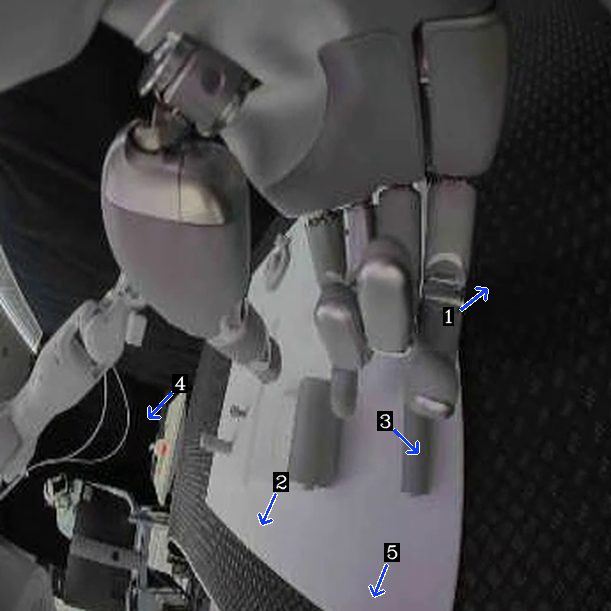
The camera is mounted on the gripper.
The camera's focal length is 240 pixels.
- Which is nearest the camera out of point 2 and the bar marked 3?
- The bar marked 3
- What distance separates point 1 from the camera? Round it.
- ~11 cm
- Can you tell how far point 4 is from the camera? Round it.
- ~209 cm
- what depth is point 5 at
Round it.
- ~9 cm
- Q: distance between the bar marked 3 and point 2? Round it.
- ~17 cm
